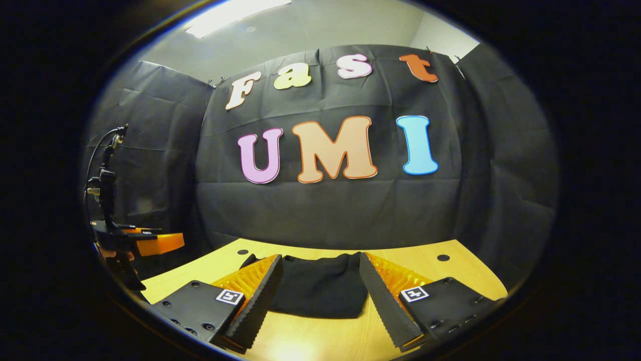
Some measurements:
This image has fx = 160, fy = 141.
1. I want the depth gap: how far behind the garment near column 320, row 291 is point column 435, row 99 in centimetres?
Approx. 18.8 cm
2. I want the depth gap: how far behind point column 367, row 302 is point column 196, row 99 in centimetres?
Approx. 48.7 cm
3. I want the depth gap: how far behind point column 330, row 279 is point column 297, row 229 in centimetres?
Approx. 34.6 cm
4. I want the depth gap: how far behind point column 294, row 296 is point column 302, row 206 in centimetres?
Approx. 41.1 cm
5. How far apart are the garment near column 320, row 291 and point column 330, row 279 in real space, point to point in centimetres?
Approx. 6.6 cm
